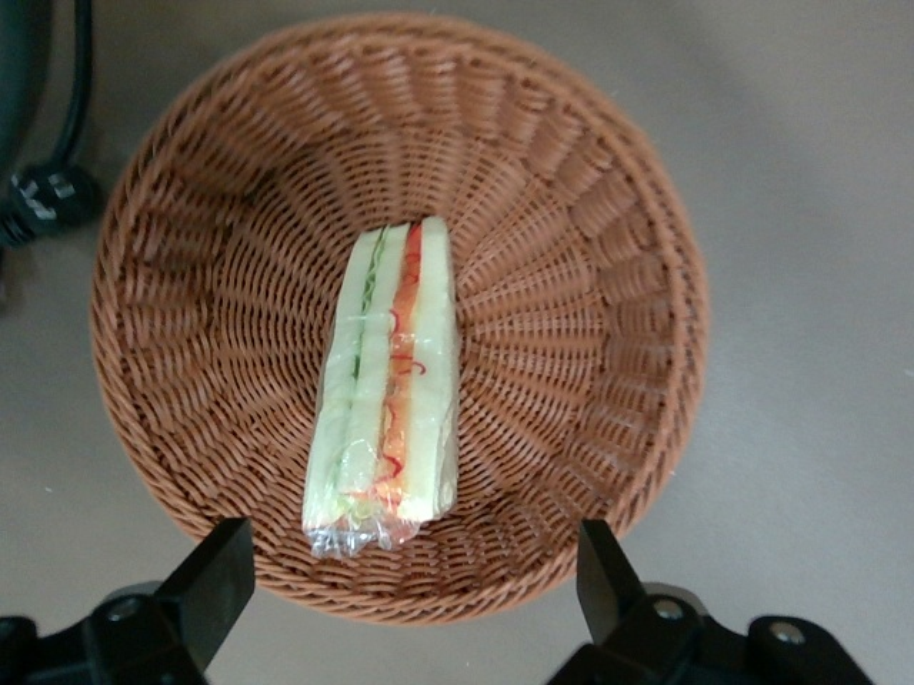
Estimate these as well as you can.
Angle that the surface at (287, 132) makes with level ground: 53°
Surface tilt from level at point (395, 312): 47°
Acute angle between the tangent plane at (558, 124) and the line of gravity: 29°
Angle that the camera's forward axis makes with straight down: 10°
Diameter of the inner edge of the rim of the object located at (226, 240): 0.271 meters
